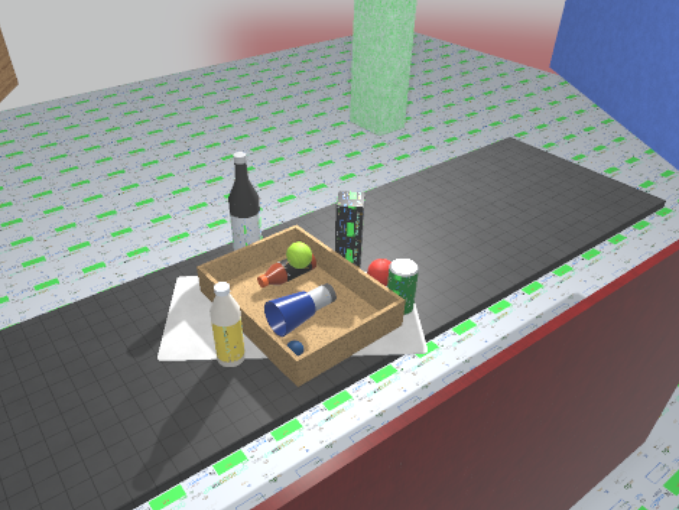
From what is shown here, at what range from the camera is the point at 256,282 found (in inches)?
55.73

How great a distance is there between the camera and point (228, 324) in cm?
111.3

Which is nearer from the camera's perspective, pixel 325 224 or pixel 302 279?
pixel 302 279

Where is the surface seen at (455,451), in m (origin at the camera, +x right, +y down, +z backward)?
(0.204, 0.347, -0.996)

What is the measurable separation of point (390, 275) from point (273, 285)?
12.11 inches

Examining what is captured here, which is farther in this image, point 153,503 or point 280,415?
point 153,503

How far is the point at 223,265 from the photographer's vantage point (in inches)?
54.50

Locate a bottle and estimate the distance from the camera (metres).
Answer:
[283, 273], 1.379 metres

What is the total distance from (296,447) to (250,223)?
105.7 centimetres

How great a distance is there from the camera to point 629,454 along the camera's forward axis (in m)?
2.09

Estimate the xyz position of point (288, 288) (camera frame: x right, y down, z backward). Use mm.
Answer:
(-128, 83, -1400)

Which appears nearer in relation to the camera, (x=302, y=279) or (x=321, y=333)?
(x=321, y=333)

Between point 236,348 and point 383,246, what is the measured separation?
572mm

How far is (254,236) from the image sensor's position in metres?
1.43

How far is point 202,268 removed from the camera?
1340 millimetres

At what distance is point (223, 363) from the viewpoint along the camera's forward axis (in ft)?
3.86

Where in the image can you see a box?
(350, 226)

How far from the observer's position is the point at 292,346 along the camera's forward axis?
1.18 m

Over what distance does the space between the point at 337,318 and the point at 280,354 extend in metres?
0.21
